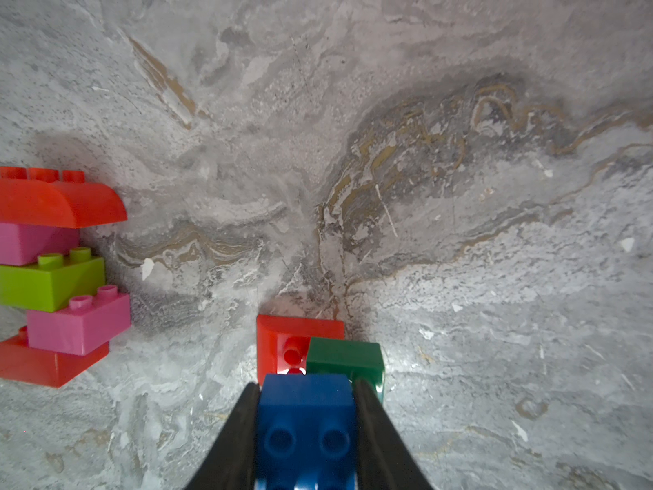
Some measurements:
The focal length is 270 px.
### What's the distance from my viewpoint to the spot at (398, 27)? Reply in plain English.
Its depth is about 123 mm.

### Work out how far the spot at (389, 176) is from the camera's viewpoint. Reply in plain English.
Its depth is about 134 mm.

### From where the camera is, is the spot at (157, 378) the more distant one compared to the spot at (105, 218)?
Yes

### Kindly provide the distance between the spot at (105, 218) and the spot at (292, 292). Reply in plain English.
About 105 mm.

